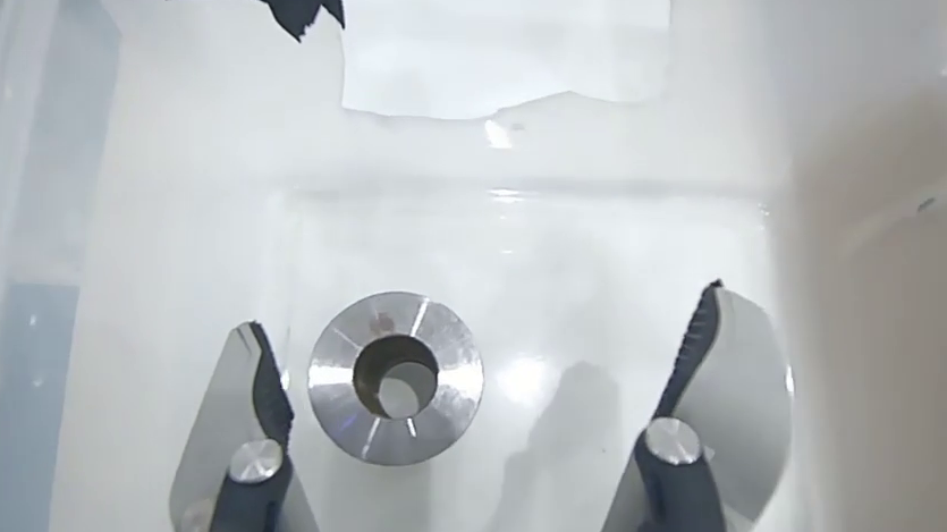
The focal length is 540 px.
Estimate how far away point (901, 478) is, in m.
0.135
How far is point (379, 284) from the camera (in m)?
0.174
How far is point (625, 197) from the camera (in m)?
0.185
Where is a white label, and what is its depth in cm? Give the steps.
Position in the image: (502, 34)
Opposite edges: (344, 25), (669, 25)
Size in the image = 669 - 344 = 325 px
Physical size ≈ 6.9 cm
Distance = focal length * physical size / size in the image = 540 * 6.9 / 325 = 11.5 cm
